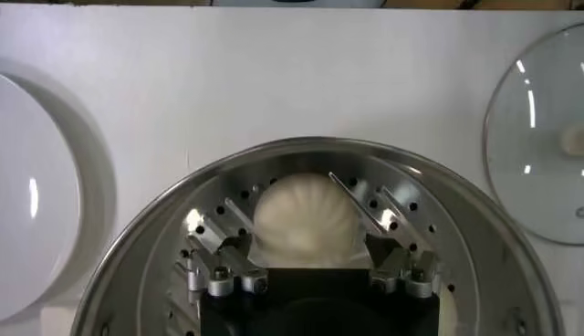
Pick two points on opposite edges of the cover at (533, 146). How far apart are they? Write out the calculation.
Physical span ≈ 24.8 cm
Edge pixels: (533, 44), (533, 234)
Span in pixels = 234 - 44 = 190 px
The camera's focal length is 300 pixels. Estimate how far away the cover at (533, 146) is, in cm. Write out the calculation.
Distance = focal length × physical span / span in pixels = 300 × 24.8 / 190 = 39.2 cm
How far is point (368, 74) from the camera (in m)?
0.38
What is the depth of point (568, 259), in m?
0.41
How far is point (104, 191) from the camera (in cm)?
37.4
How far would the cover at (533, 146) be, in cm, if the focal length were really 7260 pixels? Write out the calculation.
Distance = focal length × physical span / span in pixels = 7260 × 24.8 / 190 = 947.6 cm
